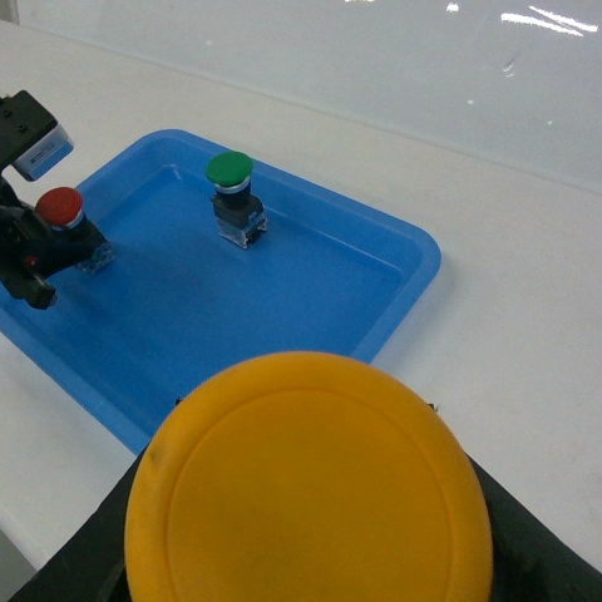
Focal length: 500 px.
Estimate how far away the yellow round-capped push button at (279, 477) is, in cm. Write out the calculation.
True span ≈ 4.4 cm
Endpoints: (136, 477), (475, 477)
Span in the image = 475 - 136 = 339 px
Depth = focal length · true span / span in the image = 500 · 4.4 / 339 = 6.5 cm
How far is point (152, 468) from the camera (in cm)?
6.4
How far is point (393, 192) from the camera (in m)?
0.450
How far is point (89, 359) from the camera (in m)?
0.388
